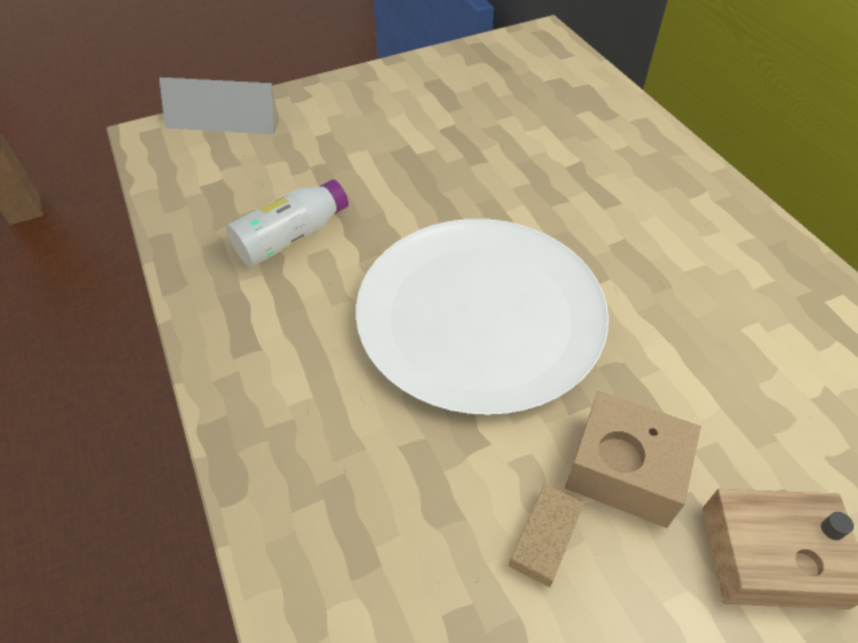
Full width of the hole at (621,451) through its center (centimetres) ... 3 cm
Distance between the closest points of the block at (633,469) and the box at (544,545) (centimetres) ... 1 cm
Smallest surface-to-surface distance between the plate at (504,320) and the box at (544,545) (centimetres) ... 6 cm
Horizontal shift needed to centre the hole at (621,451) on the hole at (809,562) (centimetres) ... 13 cm
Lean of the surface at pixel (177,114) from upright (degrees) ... 28 deg
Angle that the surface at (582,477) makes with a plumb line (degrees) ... 0 deg
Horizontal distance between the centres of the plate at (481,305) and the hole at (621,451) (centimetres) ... 17 cm
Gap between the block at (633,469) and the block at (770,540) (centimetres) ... 2 cm
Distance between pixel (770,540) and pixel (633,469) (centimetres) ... 9 cm
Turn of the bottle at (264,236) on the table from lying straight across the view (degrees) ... 40 deg
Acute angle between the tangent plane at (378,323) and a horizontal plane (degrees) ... 19 deg
